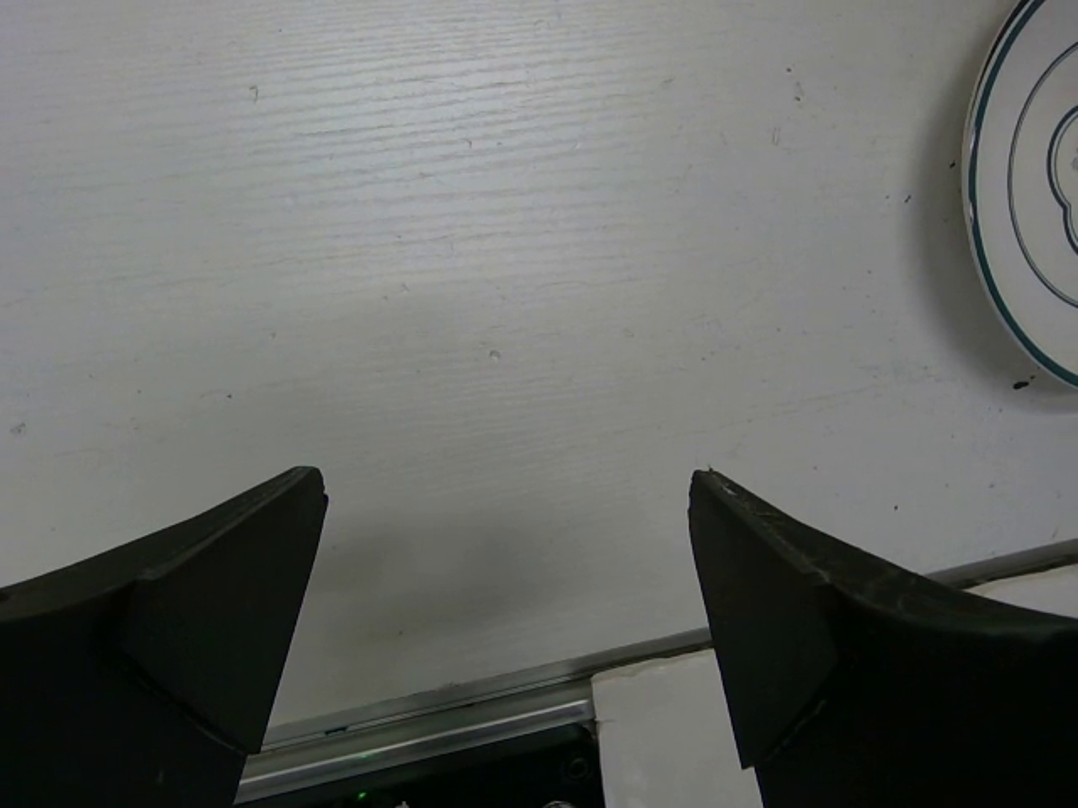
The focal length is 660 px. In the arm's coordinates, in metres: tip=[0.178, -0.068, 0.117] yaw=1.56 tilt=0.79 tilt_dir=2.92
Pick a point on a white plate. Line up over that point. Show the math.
White plate: pixel (1019, 152)
Going straight down, the gripper lands at: (455, 421)
Error right in the image ≈ 0.241 m
Error up in the image ≈ 0.112 m
Image right, in the arm's axes = (cos(yaw), sin(yaw)) = (cos(1.56), sin(1.56)) = (0.011, 1.000)
Image up, in the arm's axes = (-sin(yaw), cos(yaw)) = (-1.000, 0.011)
Move = error right × image right + error up × image up = 0.241 × (0.011, 1.000) + 0.112 × (-1.000, 0.011) = (-0.109, 0.242) m
Target = tip + move = (0.178, -0.068) + (-0.109, 0.242) = (0.069, 0.174) m
Distance to move = √((-0.109)² + 0.242²) = 0.265 m
Lined up before moving (within 0.02 m)? 0.265 ≥ 0.02, so no
